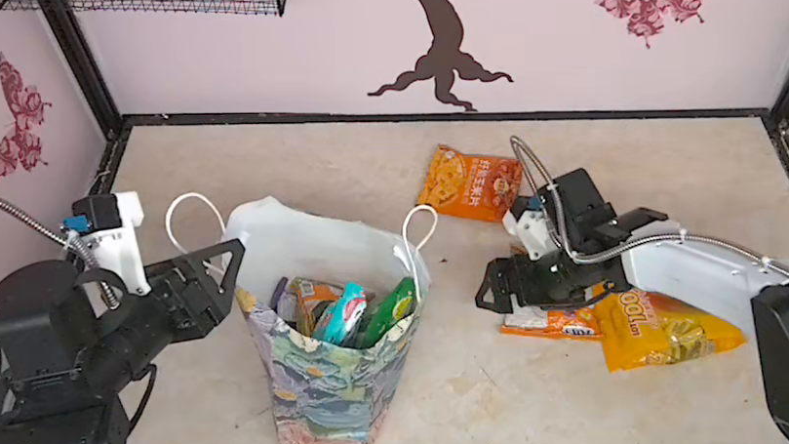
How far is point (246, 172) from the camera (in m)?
1.17
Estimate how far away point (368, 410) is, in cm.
78.1
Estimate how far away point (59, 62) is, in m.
1.11
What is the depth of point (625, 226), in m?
0.71
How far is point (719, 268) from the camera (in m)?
0.59
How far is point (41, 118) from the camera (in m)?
1.05
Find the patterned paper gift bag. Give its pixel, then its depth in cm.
(332, 315), 73.3 cm
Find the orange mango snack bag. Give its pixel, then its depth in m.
(313, 297), 0.899 m
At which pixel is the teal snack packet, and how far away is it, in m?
(347, 321), 0.743 m
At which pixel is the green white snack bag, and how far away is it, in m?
(400, 302), 0.773 m
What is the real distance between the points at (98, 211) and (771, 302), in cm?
53.3
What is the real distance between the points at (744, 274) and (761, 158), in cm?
70.2
